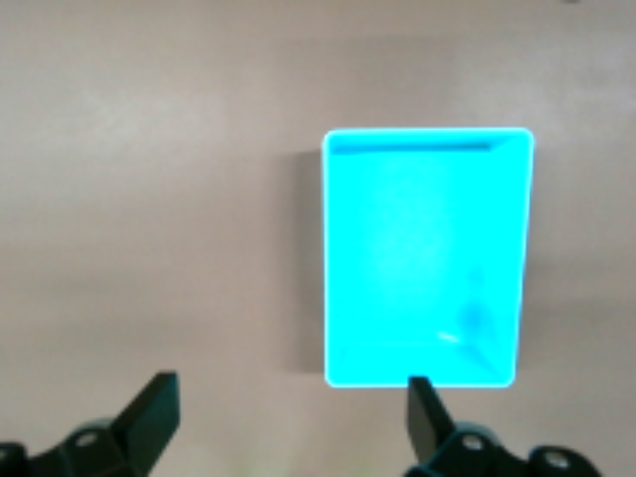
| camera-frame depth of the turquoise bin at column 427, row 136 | 0.457 m |
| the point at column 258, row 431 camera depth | 0.618 m |
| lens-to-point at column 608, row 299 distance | 0.560 m |
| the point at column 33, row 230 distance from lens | 0.582 m |
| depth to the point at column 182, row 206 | 0.567 m |
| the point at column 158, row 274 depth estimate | 0.585 m |
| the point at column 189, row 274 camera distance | 0.583 m |
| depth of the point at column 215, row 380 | 0.608 m |
